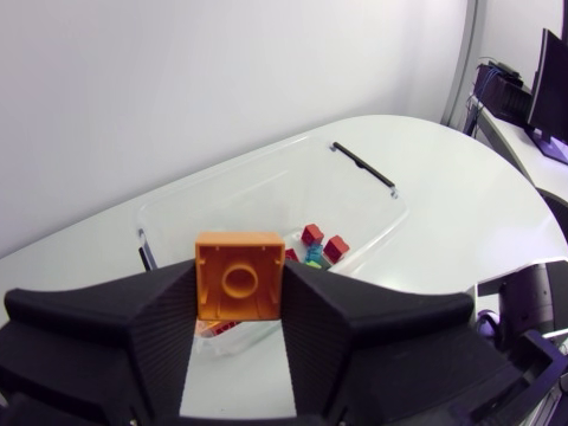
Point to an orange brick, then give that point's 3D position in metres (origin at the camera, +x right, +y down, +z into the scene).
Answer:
(239, 276), at (-0.017, 0.026, 0.105)

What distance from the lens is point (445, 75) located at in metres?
1.08

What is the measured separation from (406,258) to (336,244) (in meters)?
0.16

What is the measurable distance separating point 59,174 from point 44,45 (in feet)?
0.85

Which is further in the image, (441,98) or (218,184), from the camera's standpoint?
(441,98)

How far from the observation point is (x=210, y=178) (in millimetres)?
312

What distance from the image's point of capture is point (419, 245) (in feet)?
1.56

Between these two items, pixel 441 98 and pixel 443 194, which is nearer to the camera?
pixel 443 194

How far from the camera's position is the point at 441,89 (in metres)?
1.14

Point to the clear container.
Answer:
(346, 194)

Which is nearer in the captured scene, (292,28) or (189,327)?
(189,327)

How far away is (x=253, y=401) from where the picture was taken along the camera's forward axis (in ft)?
0.96

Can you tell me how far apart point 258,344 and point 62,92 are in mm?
517

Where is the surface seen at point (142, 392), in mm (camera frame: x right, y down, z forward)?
(-29, 41, 43)

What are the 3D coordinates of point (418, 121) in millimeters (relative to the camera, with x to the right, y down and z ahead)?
(481, -303, 816)

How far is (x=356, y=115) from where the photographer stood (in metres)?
0.84

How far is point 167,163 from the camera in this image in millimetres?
538

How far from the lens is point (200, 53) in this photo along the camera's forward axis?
42.1 cm

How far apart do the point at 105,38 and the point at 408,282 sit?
657 mm
